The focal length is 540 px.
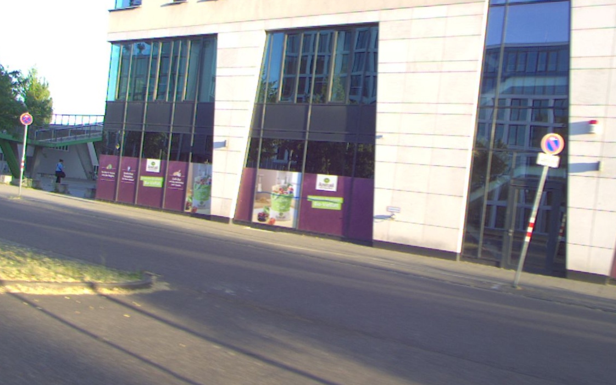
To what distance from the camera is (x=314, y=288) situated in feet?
31.2

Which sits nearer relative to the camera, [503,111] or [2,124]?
[503,111]

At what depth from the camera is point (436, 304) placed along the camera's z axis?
905 centimetres

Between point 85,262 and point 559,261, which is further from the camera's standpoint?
point 559,261

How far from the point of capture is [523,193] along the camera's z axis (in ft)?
58.7

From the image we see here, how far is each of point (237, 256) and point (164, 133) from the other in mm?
11251

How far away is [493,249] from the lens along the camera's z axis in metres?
17.1

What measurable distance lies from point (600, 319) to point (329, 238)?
9663mm

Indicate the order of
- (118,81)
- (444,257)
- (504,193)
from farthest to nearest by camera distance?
(118,81) > (504,193) > (444,257)

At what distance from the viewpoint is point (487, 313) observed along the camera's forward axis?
28.6 ft

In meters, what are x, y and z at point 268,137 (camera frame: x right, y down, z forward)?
(-1.42, -1.89, 19.32)

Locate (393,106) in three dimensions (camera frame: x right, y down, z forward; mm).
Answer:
(2634, -2540, 16844)

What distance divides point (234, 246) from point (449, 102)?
293 inches

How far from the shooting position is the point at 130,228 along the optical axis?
15438mm

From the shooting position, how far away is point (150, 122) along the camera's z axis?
22.4 m

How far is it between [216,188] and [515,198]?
10.5 metres

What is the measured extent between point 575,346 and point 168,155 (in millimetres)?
17486

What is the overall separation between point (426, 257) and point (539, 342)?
8493mm

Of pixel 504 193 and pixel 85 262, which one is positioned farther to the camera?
pixel 504 193

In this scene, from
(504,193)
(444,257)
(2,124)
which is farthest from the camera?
(2,124)

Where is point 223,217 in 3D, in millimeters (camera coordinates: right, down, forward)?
(-3128, 903, 20012)

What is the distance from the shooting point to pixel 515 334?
24.7ft

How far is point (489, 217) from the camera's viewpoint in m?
18.3
